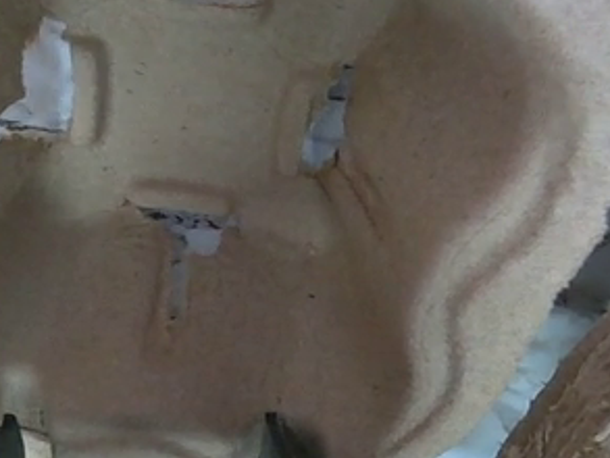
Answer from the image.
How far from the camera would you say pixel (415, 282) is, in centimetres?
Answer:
~11.6 cm
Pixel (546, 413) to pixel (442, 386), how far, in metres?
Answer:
~0.015 m
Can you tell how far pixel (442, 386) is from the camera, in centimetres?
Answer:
~12.1 cm
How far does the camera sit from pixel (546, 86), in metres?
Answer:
~0.094 m
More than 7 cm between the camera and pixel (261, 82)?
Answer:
yes
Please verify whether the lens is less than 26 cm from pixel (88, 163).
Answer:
yes
